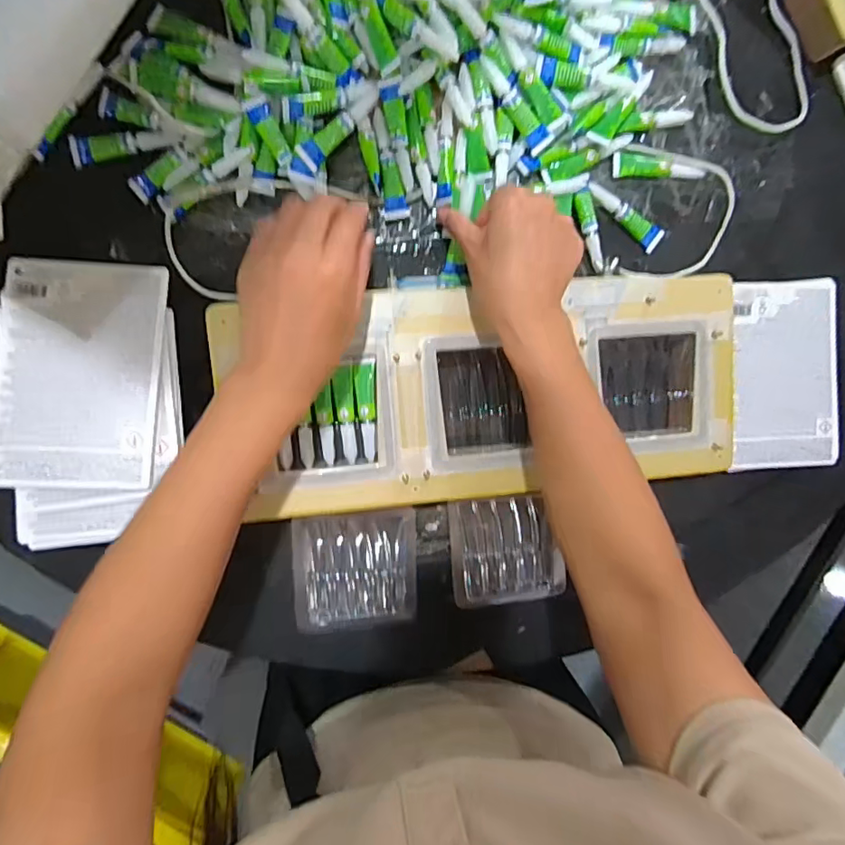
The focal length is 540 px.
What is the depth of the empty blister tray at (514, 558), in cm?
48.4
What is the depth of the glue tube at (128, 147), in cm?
41.1
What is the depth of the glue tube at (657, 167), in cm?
47.1
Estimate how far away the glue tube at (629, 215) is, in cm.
46.9
